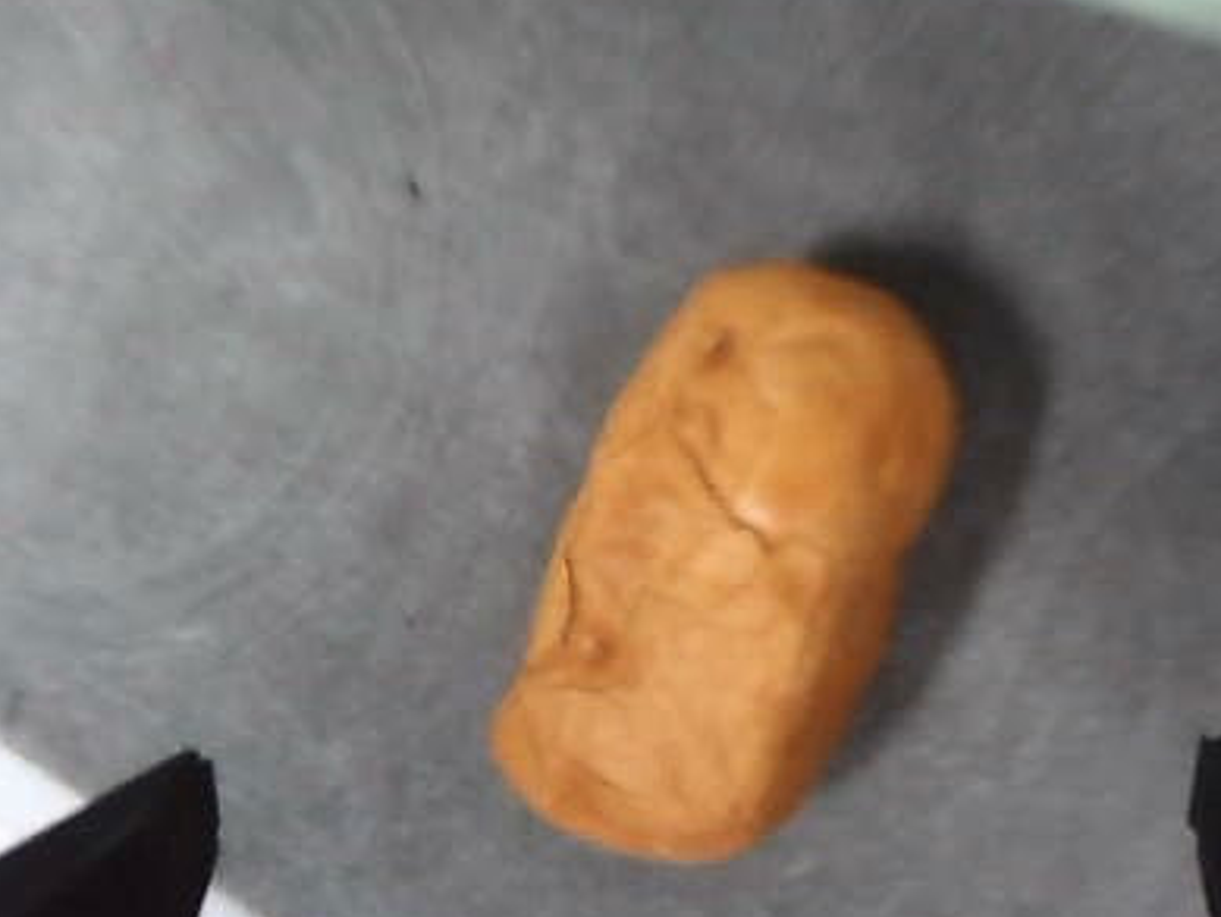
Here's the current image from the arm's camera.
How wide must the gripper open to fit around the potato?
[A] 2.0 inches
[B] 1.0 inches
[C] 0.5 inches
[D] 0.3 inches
[A]
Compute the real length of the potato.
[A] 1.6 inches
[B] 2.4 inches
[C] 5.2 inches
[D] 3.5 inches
[D]
